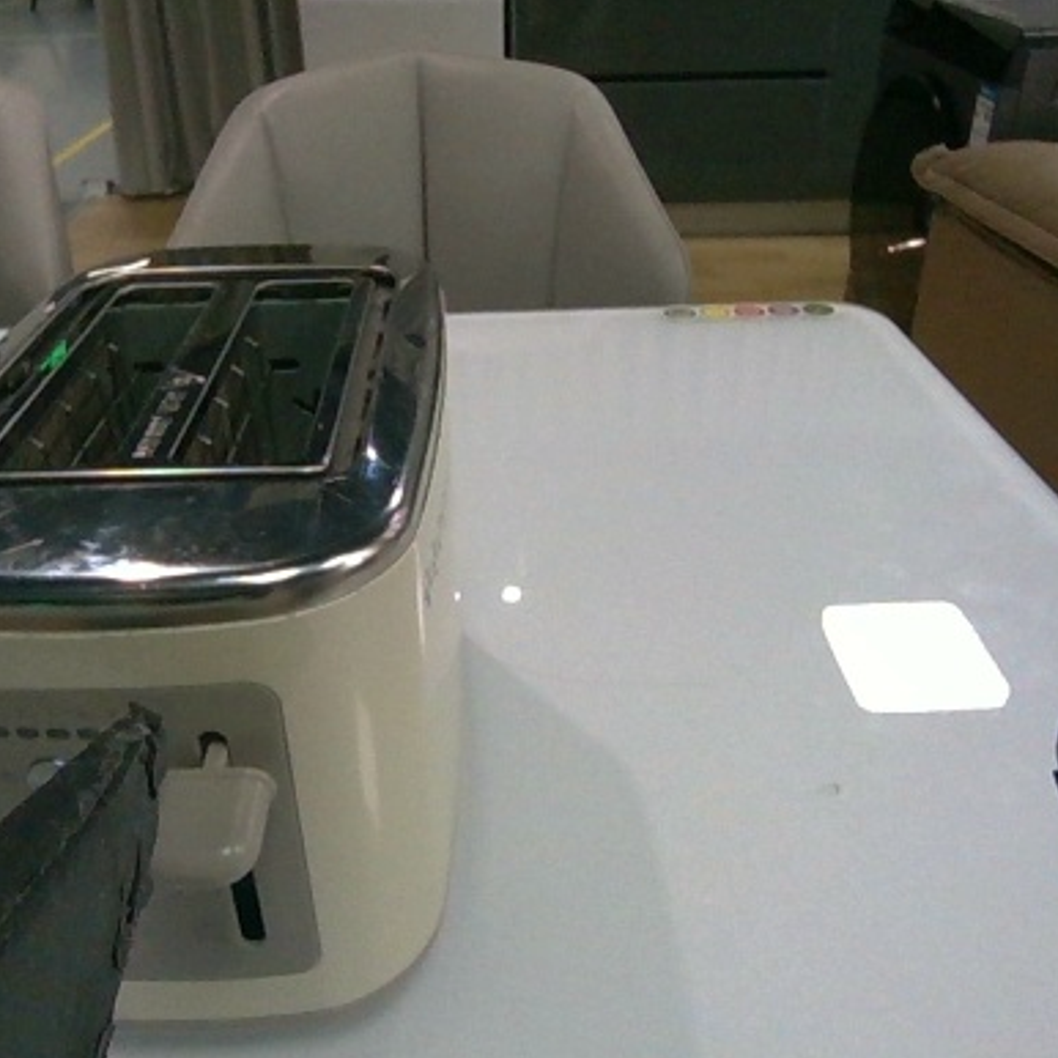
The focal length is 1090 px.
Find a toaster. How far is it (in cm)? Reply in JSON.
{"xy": [171, 505], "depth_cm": 26.9}
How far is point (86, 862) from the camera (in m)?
0.09
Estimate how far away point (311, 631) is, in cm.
25.4
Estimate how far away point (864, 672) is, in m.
0.50
